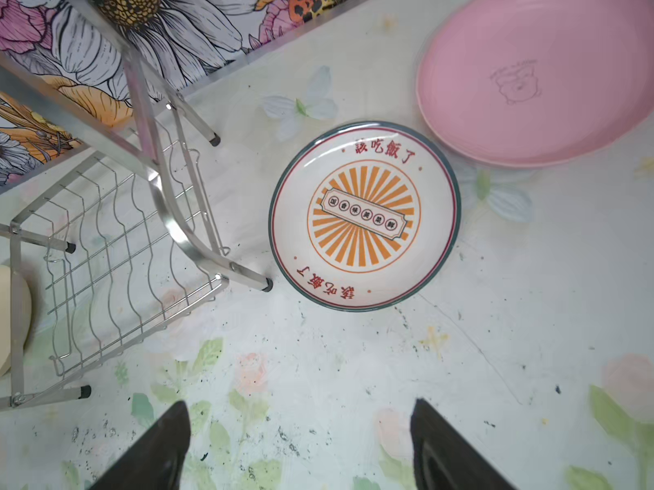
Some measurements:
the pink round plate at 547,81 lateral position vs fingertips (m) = right: 0.253
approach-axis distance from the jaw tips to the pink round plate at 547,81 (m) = 0.258
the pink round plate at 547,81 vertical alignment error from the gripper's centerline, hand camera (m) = up: 0.114
